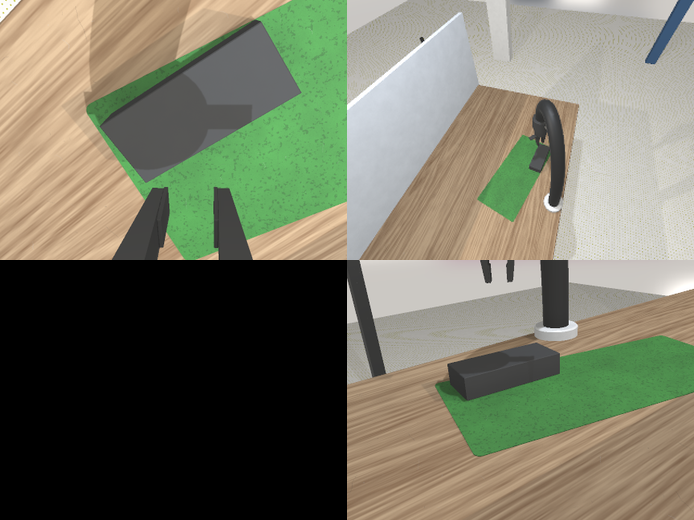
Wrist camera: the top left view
> how far forward along the gripper's pointing direction is the box relative to the finger tips
~0.112 m
> From the wrist cam's point of view, where is the box relative to the gripper's aim, horizontally and vertically?
right by 0.002 m, up by 0.009 m
